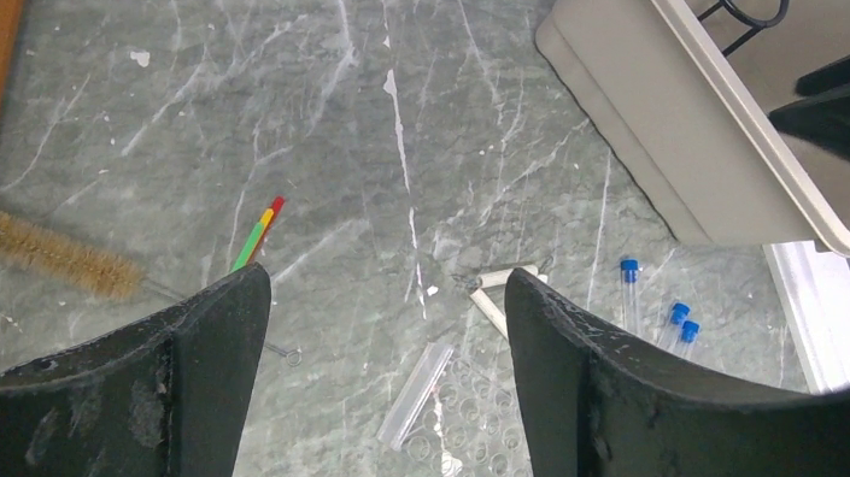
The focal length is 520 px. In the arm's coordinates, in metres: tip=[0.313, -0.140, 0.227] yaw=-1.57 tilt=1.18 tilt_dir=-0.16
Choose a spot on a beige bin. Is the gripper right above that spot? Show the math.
Beige bin: pixel (744, 187)
Where the gripper would land: (284, 318)
Gap right in the picture ≈ 0.312 m
Gap up in the picture ≈ 0.098 m
Picture right, in the arm's axes = (cos(yaw), sin(yaw)) = (cos(-1.57), sin(-1.57)) = (0.001, -1.000)
Picture up, in the arm's axes = (-sin(yaw), cos(yaw)) = (1.000, 0.001)
Move = gap right × picture right + gap up × picture up = 0.312 × (0.001, -1.000) + 0.098 × (1.000, 0.001) = (0.098, -0.312) m
Target = tip + move = (0.313, -0.140) + (0.098, -0.312) = (0.411, -0.452) m
Length of the move = √(0.098² + (-0.312)²) = 0.327 m
Lined up (within 0.02 m)? 0.327 ≥ 0.02, so no
